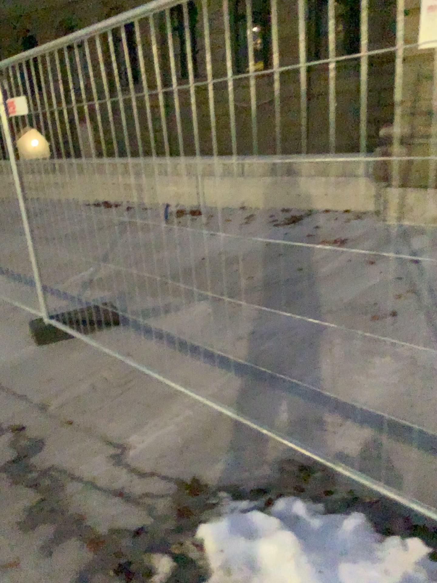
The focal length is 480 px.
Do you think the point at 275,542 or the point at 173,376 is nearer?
the point at 275,542

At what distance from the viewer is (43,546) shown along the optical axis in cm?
184

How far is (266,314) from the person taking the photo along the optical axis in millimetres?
3893

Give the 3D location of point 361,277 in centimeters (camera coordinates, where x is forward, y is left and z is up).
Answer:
(456, -138, 7)

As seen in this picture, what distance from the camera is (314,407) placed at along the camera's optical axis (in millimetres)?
2586

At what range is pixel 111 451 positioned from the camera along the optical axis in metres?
2.36

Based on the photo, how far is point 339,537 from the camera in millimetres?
1626

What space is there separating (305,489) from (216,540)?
0.46m

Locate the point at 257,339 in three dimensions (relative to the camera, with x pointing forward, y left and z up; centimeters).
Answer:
(345, -29, -39)

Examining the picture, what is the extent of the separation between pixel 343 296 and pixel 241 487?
2.46 m

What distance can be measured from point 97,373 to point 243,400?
3.44 ft

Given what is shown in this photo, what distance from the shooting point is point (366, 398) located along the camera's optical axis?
2641mm

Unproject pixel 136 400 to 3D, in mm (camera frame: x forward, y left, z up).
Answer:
(2785, 471, -673)

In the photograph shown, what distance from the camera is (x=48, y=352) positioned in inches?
139

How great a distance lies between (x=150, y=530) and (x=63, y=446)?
0.78m

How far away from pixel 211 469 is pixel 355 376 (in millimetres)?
1147

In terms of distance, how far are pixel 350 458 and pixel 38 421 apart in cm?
168

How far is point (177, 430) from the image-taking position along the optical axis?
2475 millimetres

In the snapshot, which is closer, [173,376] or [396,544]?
[396,544]

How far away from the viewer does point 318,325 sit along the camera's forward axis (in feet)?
11.9
